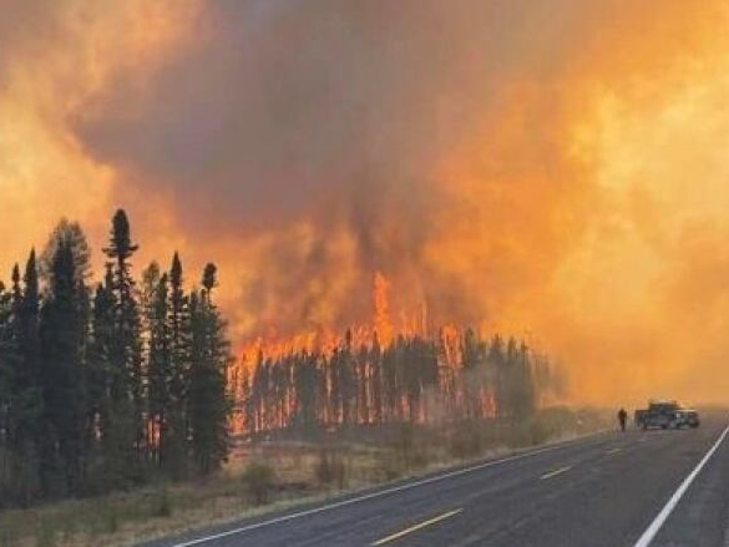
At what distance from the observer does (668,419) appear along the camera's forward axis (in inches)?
2526

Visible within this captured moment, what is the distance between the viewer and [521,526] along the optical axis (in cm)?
1552

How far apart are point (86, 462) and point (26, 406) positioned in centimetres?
530

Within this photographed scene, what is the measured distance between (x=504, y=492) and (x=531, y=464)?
11.6 meters

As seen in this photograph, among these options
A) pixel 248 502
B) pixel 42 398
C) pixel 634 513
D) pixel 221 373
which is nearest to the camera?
pixel 634 513

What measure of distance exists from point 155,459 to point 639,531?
185ft

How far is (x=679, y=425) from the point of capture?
63807mm

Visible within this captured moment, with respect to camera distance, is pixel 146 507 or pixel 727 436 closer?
pixel 146 507

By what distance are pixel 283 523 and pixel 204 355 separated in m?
50.8

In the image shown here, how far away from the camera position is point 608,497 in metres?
20.1

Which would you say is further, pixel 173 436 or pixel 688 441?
pixel 173 436

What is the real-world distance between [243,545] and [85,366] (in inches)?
1847

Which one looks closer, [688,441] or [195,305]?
[688,441]

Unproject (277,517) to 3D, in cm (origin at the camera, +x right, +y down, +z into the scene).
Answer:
(-199, 560, 1971)

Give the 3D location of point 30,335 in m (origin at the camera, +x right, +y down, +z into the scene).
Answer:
(-21.98, 4.11, 57.54)

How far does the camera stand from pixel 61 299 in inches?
2235

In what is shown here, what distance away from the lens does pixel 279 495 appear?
31.4m

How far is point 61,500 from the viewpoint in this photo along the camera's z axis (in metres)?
52.6

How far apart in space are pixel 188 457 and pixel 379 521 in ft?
165

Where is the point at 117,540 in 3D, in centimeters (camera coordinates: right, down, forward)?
(-606, 656, 2135)

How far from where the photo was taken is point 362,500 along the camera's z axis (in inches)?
895

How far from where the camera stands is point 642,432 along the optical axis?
194 ft

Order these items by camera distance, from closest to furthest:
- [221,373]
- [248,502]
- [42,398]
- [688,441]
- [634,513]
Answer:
[634,513]
[248,502]
[688,441]
[42,398]
[221,373]
